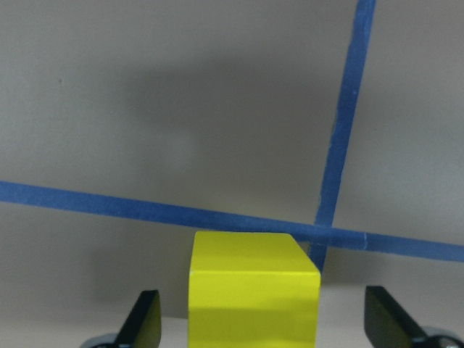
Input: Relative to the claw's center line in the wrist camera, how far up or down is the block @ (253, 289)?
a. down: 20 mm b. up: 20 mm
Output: b. up: 20 mm
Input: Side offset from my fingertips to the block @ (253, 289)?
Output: Left: 5 mm.
